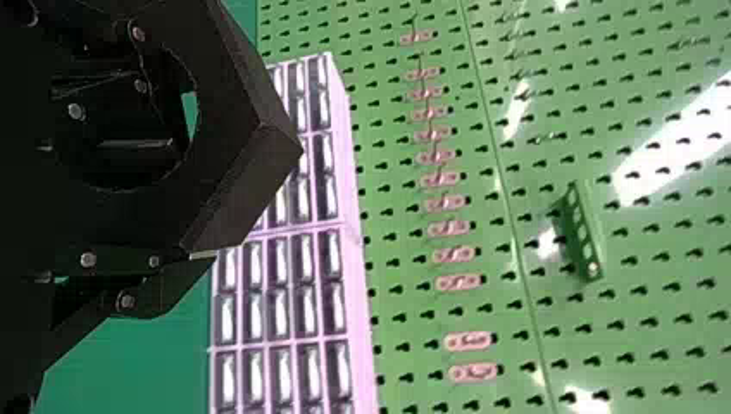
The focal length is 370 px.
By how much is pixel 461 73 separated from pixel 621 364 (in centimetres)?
60.9

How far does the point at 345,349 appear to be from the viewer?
517mm

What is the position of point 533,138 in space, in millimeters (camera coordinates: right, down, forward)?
(322, -139, 719)

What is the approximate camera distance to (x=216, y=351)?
552 mm

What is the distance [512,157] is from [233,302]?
1.838ft

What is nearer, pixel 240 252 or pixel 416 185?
pixel 240 252

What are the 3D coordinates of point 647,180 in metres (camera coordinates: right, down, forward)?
(0.498, -0.054, 0.655)

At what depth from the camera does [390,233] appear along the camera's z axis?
71.4 cm

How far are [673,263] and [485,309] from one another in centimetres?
31.4

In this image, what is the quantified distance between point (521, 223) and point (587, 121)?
242 millimetres

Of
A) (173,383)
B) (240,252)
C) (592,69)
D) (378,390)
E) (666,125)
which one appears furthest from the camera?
(592,69)

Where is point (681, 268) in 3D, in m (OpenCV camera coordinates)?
(0.516, 0.095, 0.604)

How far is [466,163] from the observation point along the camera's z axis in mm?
728

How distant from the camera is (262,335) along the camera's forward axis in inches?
21.45

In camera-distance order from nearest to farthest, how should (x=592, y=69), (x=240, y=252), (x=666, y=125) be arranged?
1. (x=240, y=252)
2. (x=666, y=125)
3. (x=592, y=69)

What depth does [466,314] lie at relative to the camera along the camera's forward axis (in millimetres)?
644

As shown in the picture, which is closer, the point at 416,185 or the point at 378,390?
the point at 378,390

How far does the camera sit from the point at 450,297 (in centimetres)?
65.8

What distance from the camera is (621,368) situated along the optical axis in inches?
22.76

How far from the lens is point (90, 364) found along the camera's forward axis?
1.226ft

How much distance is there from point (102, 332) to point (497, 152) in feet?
2.211

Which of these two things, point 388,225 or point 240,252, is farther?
point 388,225

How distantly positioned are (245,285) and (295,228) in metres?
0.116
